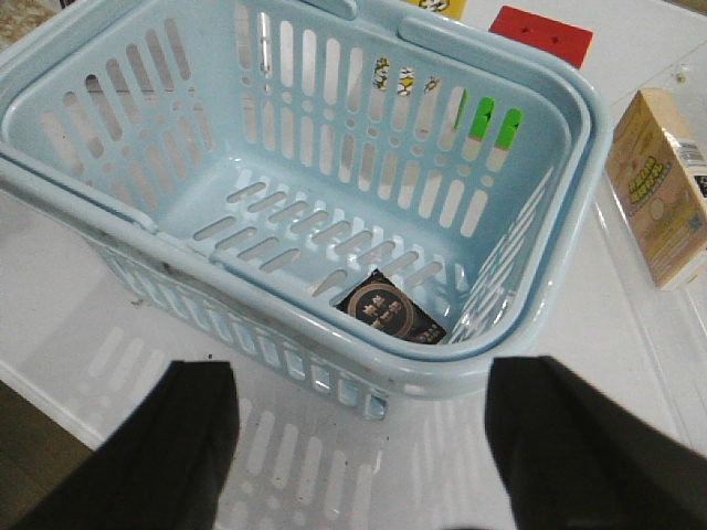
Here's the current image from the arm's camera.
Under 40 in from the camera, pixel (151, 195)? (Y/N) Y
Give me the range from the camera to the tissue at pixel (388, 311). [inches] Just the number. 15.7
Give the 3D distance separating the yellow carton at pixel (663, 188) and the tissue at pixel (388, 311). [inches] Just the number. 9.8
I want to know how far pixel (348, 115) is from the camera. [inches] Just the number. 16.4
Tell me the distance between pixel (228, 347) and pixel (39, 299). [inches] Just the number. 6.1
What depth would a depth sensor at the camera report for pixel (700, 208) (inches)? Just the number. 15.9
